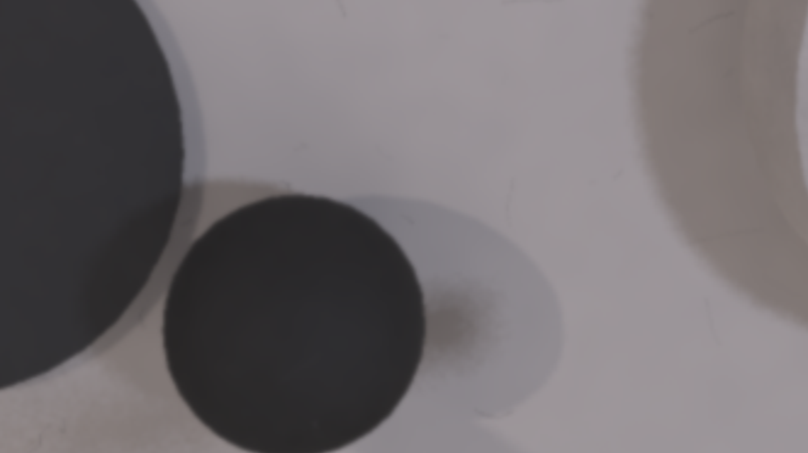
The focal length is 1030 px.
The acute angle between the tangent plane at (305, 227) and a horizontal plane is 69 degrees.
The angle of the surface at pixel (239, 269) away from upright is 39 degrees.
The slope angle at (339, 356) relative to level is 24 degrees.
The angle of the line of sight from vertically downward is 19 degrees.
